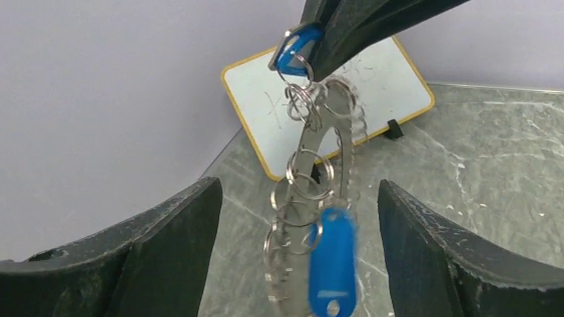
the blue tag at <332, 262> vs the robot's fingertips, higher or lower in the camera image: lower
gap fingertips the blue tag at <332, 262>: 3.8cm
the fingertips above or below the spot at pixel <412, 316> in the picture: above
